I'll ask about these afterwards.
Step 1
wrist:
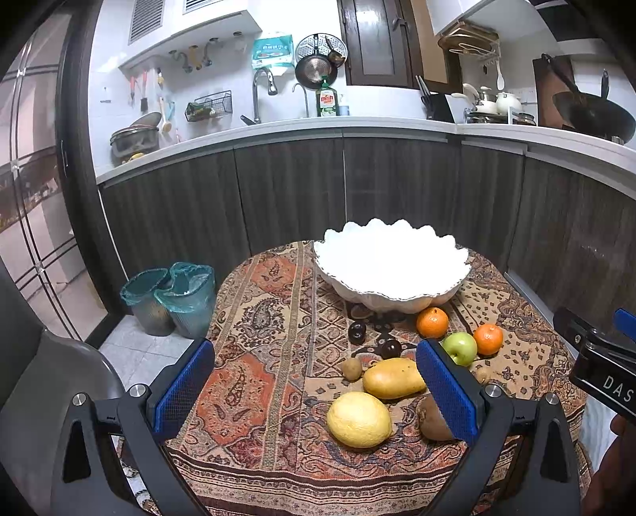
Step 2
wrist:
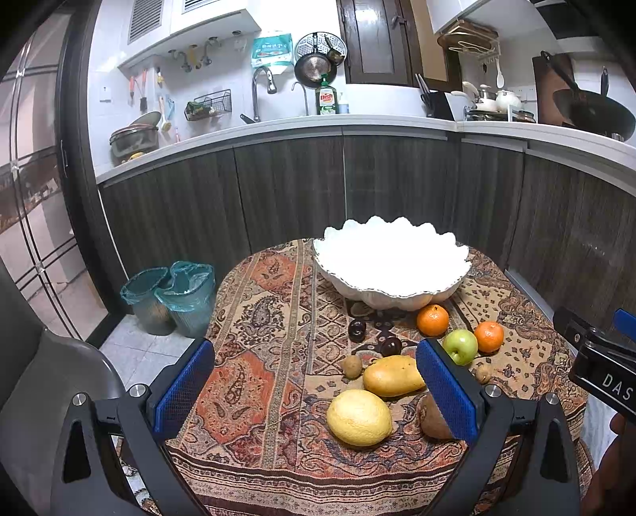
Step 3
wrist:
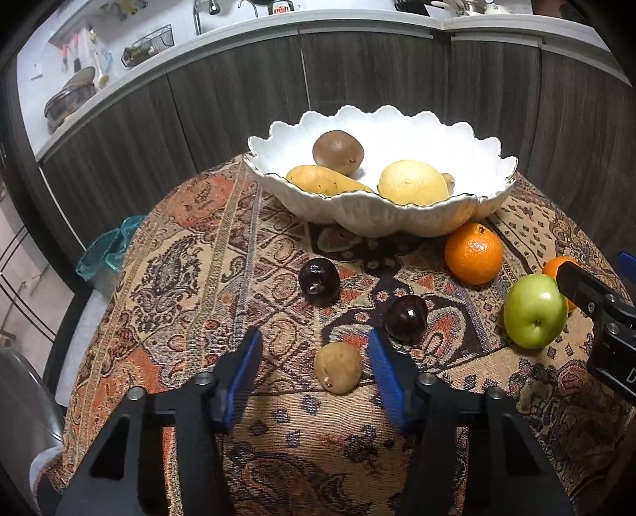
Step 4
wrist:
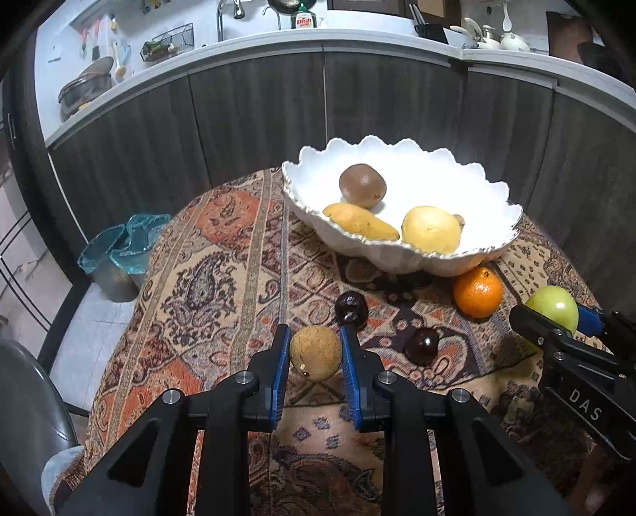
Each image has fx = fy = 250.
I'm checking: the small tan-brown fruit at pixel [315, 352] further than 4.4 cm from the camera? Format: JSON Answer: {"result": true}
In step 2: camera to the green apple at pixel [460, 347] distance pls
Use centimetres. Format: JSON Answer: {"result_cm": 23.9}
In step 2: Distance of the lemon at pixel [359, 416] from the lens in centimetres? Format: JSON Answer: {"result_cm": 17.3}
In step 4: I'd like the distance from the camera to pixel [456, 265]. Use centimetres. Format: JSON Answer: {"result_cm": 16.9}
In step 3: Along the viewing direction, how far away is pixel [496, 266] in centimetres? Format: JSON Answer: {"result_cm": 13.9}
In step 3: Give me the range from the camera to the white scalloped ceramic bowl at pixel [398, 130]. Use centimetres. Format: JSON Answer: {"result_cm": 31.4}
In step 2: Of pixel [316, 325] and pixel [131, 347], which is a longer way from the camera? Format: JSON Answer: {"result": "pixel [131, 347]"}
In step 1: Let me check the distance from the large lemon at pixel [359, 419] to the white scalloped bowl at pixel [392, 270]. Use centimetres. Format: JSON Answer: {"result_cm": 33.7}
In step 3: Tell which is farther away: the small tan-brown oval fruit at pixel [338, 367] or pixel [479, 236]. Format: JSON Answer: {"result": "pixel [479, 236]"}
